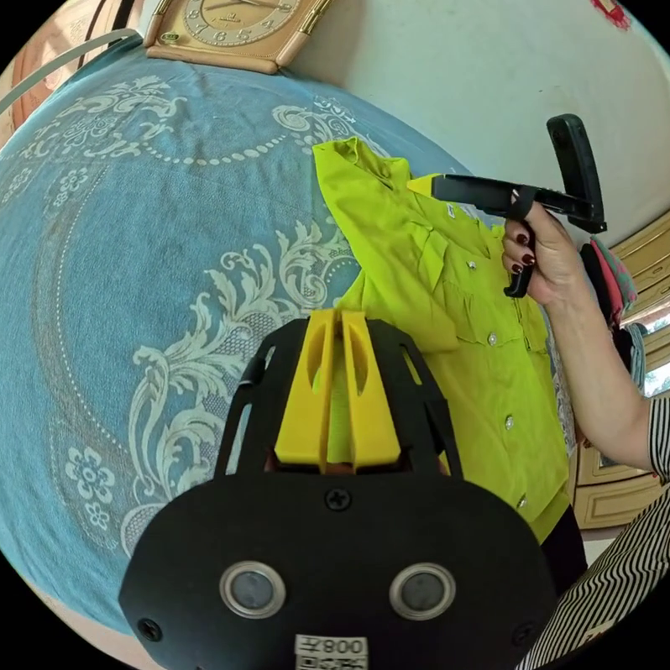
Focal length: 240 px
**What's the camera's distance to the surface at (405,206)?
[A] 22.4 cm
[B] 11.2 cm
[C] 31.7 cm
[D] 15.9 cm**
C

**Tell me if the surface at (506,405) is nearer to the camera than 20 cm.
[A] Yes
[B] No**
B

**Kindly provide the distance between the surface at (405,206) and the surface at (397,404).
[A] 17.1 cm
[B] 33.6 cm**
B

